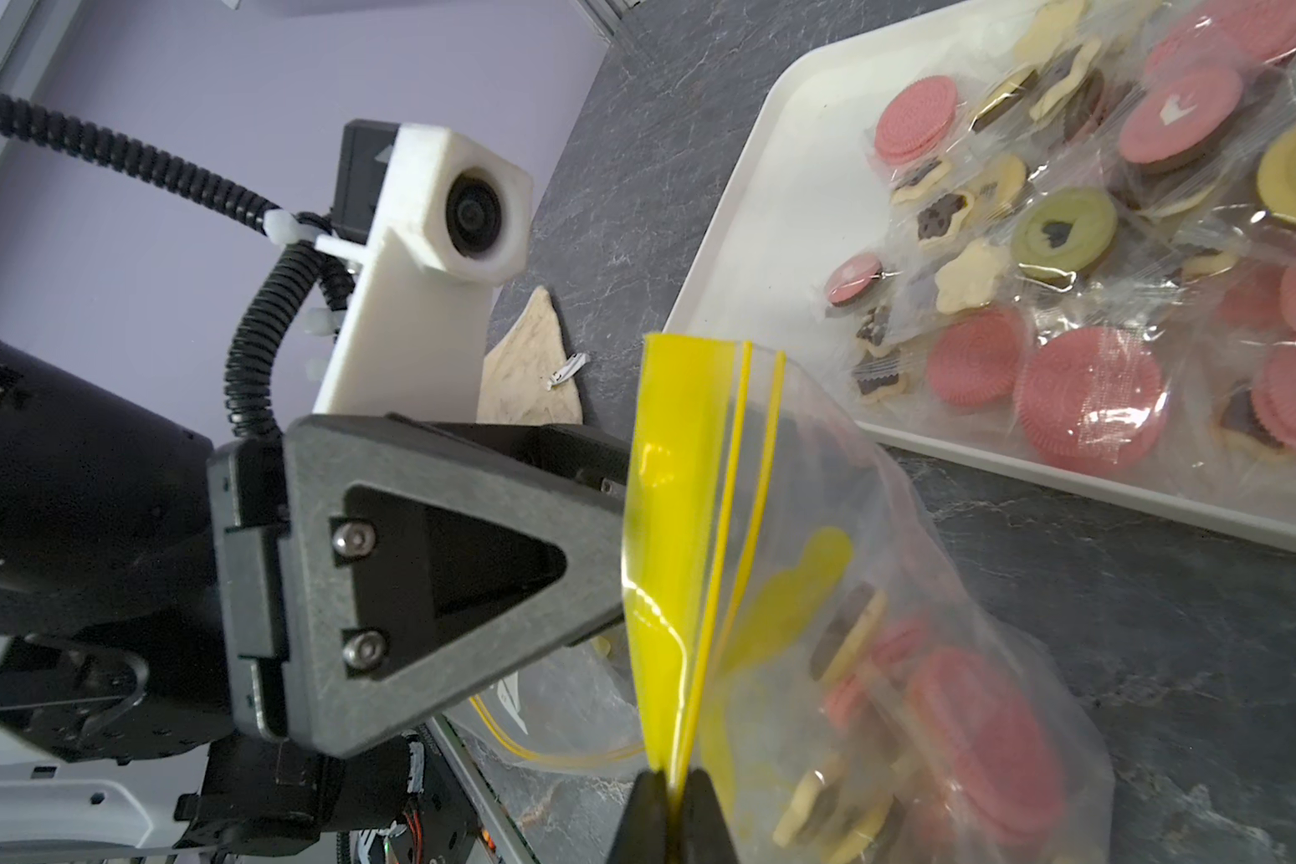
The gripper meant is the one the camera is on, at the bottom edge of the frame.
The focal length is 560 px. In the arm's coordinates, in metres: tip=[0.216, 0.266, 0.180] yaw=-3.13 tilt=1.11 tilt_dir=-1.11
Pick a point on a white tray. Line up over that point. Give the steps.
White tray: at (802, 211)
Where the gripper would land: (964, 805)
Gap right in the image ~ -0.023 m
Gap up in the image ~ 0.307 m
Image right, in the arm's axes = (cos(yaw), sin(yaw)) = (cos(-3.13), sin(-3.13)) = (-1.000, -0.012)
Image up, in the arm's axes = (-sin(yaw), cos(yaw)) = (0.012, -1.000)
Move = gap right * image right + gap up * image up = -0.023 * (-1.000, -0.012) + 0.307 * (0.012, -1.000) = (0.027, -0.307) m
New position = tip + move = (0.216, 0.266) + (0.027, -0.307) = (0.243, -0.041) m
Distance to move = sqrt(0.027**2 + (-0.307)**2) = 0.308 m
Lined up to begin with (within 0.02 m)? 0.308 >= 0.02, so no
